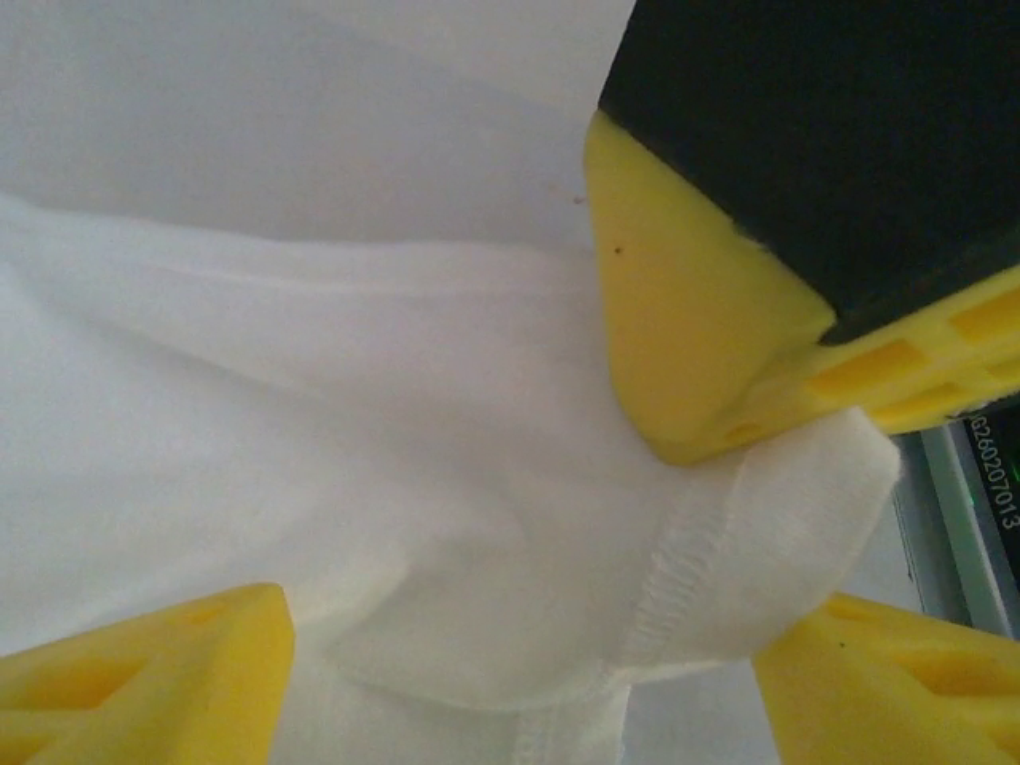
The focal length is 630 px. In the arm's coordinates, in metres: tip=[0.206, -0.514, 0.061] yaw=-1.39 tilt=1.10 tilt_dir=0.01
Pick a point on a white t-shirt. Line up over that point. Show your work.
White t-shirt: at (478, 526)
Spot straight below the gripper: (462, 664)
Offset right in the picture ≈ 0.003 m
Offset up in the picture ≈ 0.029 m
Picture right, in the arm's axes = (cos(yaw), sin(yaw)) = (cos(-1.39), sin(-1.39)) = (0.180, -0.984)
Picture up, in the arm's axes = (-sin(yaw), cos(yaw)) = (0.984, 0.180)
Move = offset right · picture right + offset up · picture up = 0.003 · (0.180, -0.984) + 0.029 · (0.984, 0.180) = (0.029, 0.002) m
Goal = tip + move = (0.206, -0.514) + (0.029, 0.002) = (0.235, -0.512) m
Length of the move = √(0.029² + 0.002²) = 0.029 m
Lined up before the move (within 0.02 m)? 0.029 ≥ 0.02, so no
